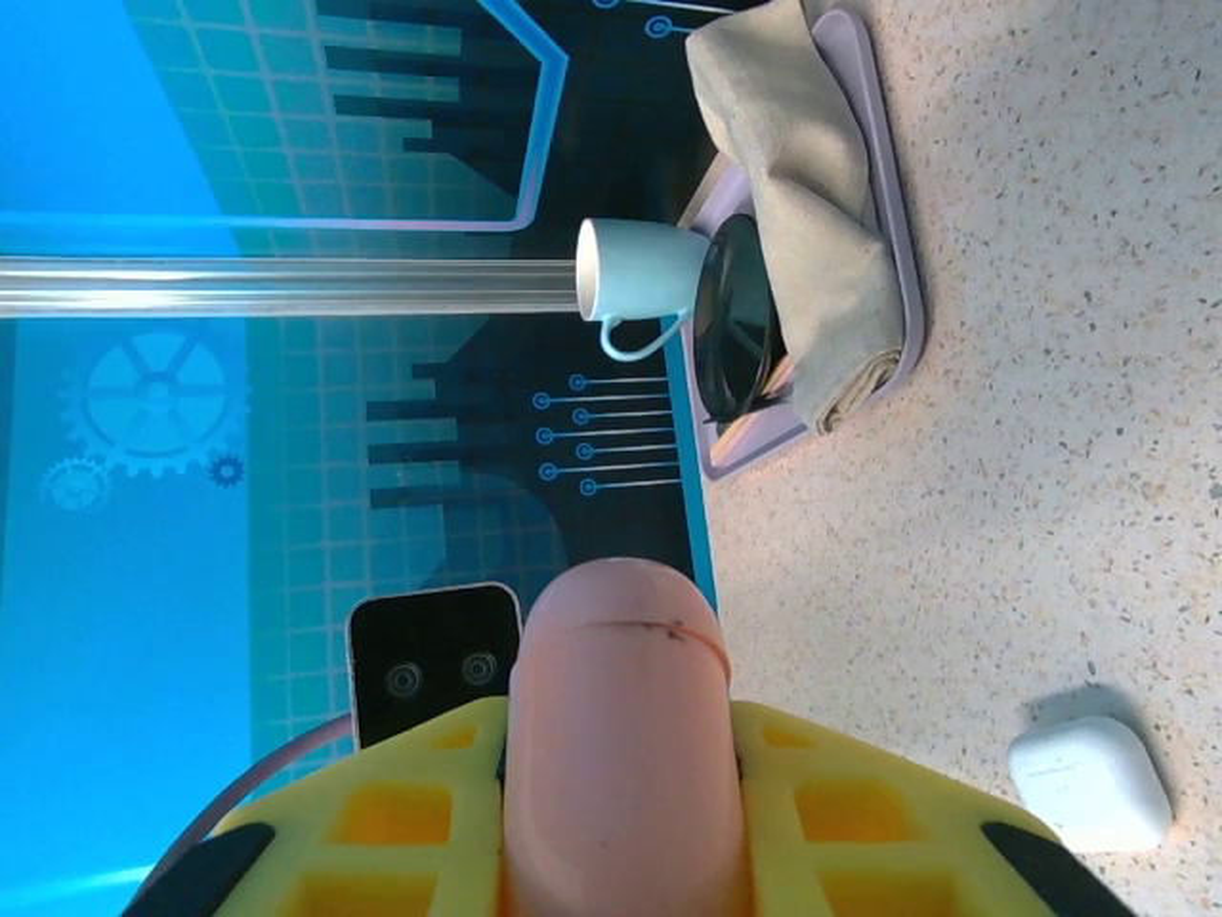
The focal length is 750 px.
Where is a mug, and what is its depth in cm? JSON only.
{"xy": [638, 268], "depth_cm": 59.2}
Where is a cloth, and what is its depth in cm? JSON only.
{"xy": [774, 106], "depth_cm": 39.9}
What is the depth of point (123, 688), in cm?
62.3
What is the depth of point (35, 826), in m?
0.59
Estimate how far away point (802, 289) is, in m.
0.42
